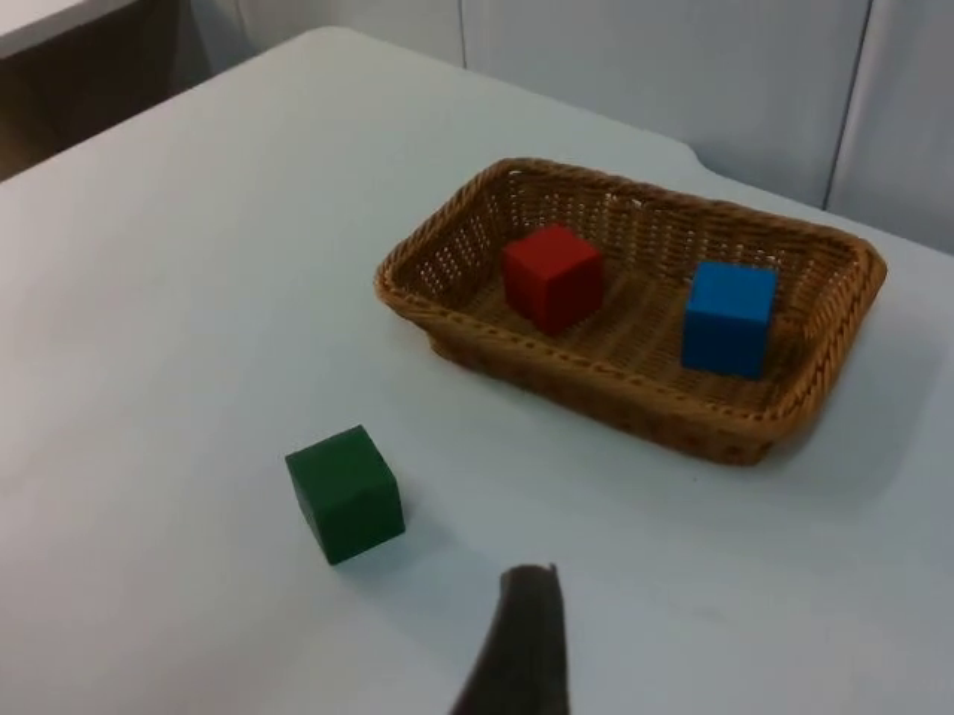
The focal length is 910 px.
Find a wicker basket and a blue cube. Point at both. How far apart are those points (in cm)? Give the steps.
Wicker basket: pixel (611, 368), depth ≈ 52.5 cm
Blue cube: pixel (731, 298), depth ≈ 56.3 cm
Offset in the image plane ≈ 9.0 cm
Depth offset = 56.3 - 52.5 = 3.8 cm
Distance = √(offset in the image plane² + depth offset²) = √(9.0² + 3.8²) = 9.8 cm
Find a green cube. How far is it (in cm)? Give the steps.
Pixel: (346, 484)
Edge pixels: (325, 441), (372, 547)
Span in pixels = √((372 - 325)² + (547 - 441)²) = 116 px
Real span ≈ 6.7 cm
Depth = focal length · real span / span in pixels = 910 · 6.7 / 116 = 52.6 cm
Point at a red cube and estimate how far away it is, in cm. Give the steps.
Pixel: (552, 267)
Edge pixels: (507, 300), (601, 258)
Span in pixels = √((601 - 507)² + (300 - 258)²) = 103 px
Real span ≈ 7.4 cm
Depth = focal length · real span / span in pixels = 910 · 7.4 / 103 = 65.4 cm
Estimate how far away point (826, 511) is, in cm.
52.2
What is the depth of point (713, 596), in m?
0.488
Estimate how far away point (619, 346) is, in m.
0.618
